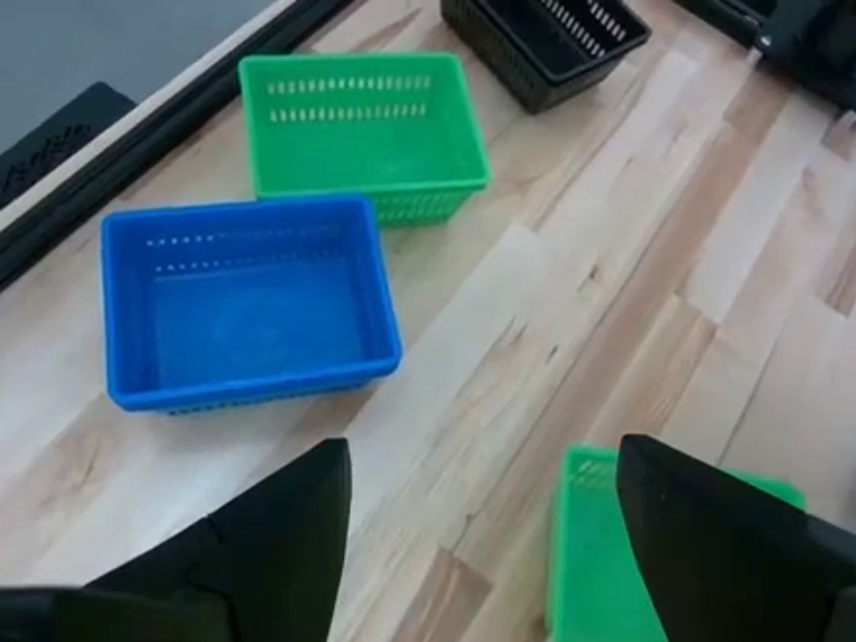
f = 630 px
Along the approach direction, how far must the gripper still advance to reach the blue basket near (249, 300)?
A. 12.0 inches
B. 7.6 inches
A
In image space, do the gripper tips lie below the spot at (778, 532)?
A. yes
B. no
B
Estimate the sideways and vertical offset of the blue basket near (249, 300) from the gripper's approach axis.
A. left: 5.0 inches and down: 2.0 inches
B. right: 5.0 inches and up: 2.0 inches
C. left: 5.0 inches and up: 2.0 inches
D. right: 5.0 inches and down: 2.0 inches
A
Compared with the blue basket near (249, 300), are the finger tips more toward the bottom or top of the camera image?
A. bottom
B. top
A
